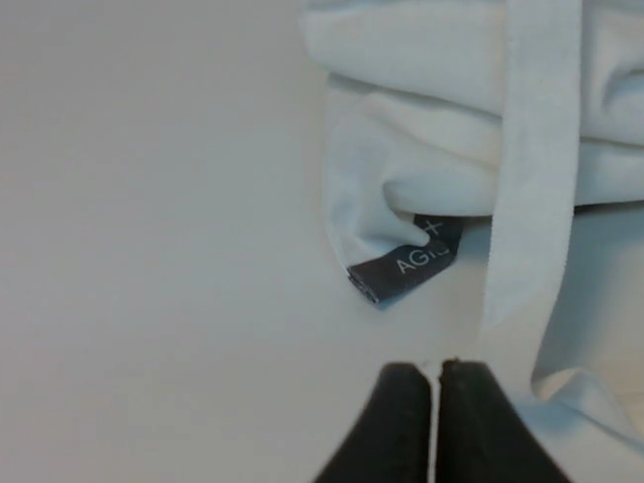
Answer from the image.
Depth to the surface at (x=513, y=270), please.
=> 272 millimetres
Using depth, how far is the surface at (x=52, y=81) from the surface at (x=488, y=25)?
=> 254 millimetres
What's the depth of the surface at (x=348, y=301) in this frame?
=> 321 millimetres
